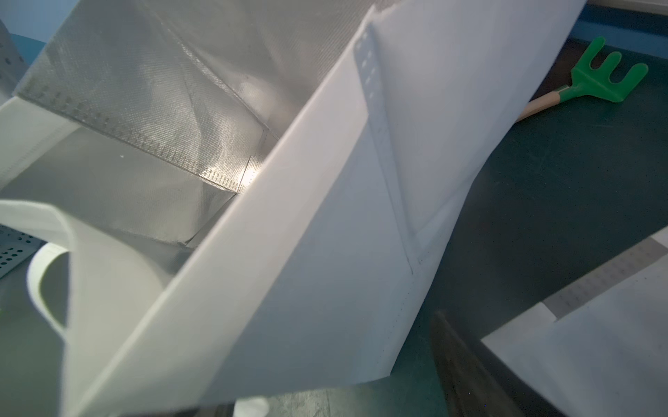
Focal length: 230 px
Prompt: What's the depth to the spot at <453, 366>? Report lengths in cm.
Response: 8.2 cm.

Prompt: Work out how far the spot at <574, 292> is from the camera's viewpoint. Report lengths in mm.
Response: 158 mm.

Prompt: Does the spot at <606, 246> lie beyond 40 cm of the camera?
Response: No.

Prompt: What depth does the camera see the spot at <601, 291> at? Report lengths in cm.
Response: 15.3 cm.

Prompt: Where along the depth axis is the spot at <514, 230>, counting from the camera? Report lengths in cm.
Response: 25.4 cm.

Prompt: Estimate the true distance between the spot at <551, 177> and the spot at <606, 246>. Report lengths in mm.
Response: 82 mm.

